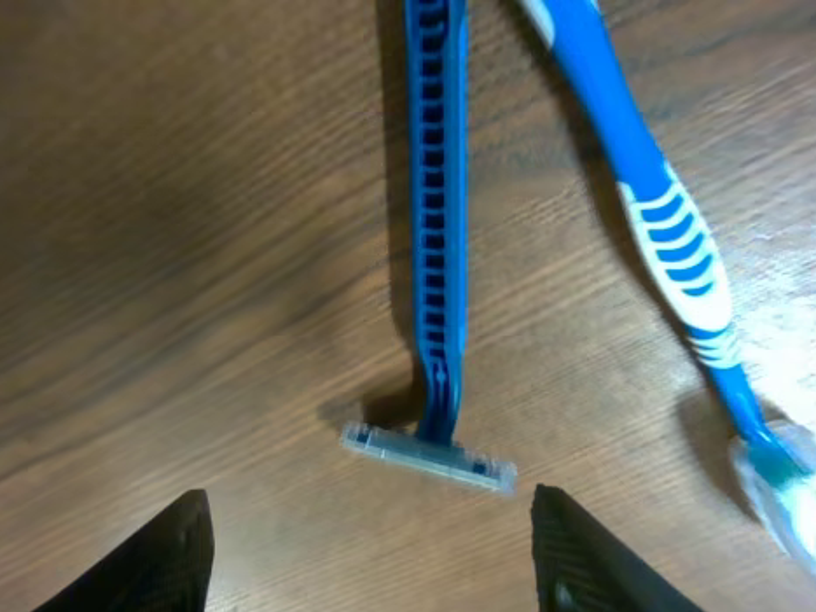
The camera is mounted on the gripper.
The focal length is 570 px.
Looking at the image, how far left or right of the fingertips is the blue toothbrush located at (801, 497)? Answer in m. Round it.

0.10 meters right

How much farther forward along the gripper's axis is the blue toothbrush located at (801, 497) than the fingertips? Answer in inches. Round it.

1 inch

